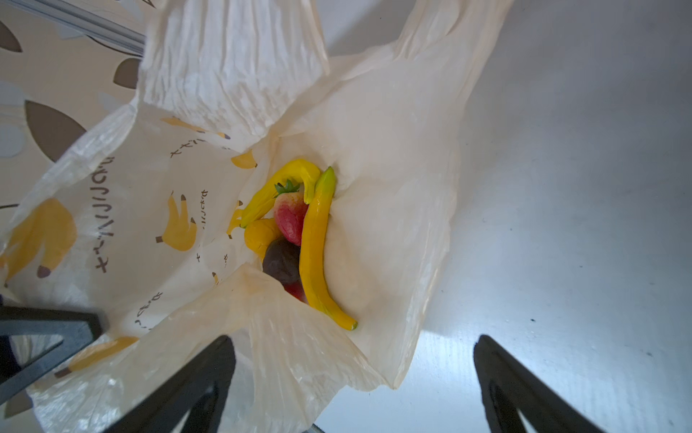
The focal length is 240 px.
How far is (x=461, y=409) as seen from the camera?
8.28 inches

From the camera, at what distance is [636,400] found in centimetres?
14.3

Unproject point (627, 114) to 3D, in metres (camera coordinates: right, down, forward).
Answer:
(0.168, -0.055, 0.149)

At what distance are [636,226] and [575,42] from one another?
0.397 ft

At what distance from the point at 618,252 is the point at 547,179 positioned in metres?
0.057

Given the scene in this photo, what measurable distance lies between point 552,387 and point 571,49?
22.2 centimetres

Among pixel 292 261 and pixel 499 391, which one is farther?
pixel 292 261

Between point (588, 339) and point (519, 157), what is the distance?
124 mm

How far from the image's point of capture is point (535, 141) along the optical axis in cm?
18.0

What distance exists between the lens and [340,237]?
316 millimetres

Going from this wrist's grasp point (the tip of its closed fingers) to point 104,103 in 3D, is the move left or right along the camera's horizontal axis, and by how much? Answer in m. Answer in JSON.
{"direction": "left", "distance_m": 0.590}

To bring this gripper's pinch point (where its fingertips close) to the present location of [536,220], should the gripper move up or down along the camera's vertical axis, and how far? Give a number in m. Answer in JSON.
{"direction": "up", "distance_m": 0.044}

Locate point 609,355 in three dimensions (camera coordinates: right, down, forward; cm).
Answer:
(15.9, 8.5, 15.1)

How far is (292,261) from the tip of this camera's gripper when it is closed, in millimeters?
255

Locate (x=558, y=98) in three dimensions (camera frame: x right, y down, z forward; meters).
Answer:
(0.145, -0.075, 0.172)

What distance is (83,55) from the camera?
21.72 inches

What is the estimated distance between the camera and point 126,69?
1.977ft

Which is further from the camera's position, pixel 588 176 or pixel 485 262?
pixel 485 262

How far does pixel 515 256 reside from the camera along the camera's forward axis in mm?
187

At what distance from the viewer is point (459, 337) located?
8.38 inches

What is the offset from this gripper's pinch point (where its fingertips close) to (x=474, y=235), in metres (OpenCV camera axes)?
(0.104, -0.031, 0.113)

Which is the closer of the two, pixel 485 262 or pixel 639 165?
pixel 639 165

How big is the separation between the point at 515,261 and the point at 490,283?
0.025 metres

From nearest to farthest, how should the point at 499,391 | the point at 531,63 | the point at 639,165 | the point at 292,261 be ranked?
the point at 499,391
the point at 639,165
the point at 531,63
the point at 292,261

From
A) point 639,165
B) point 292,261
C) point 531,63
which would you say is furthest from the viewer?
point 292,261

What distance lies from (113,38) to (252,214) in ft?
2.050

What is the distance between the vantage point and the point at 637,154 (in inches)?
5.73
